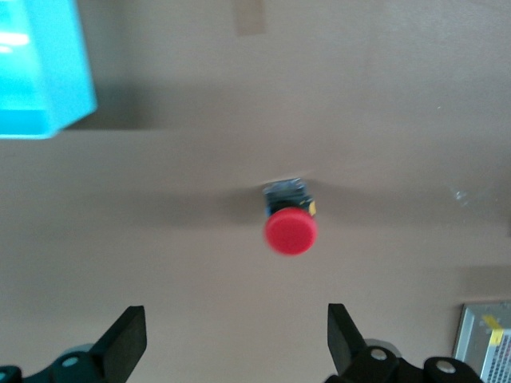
Input: Determine whether the red button seen at (x=291, y=227) is narrower than 2 cm. Return a boolean.
Output: false
Input: Give the 3D distance separating the cyan box seen at (x=46, y=89) and the red button seen at (x=291, y=227). Use cm.
Output: 19.2 cm
Input: What's the depth to the cyan box seen at (x=46, y=89) in cm?
Output: 20.3 cm
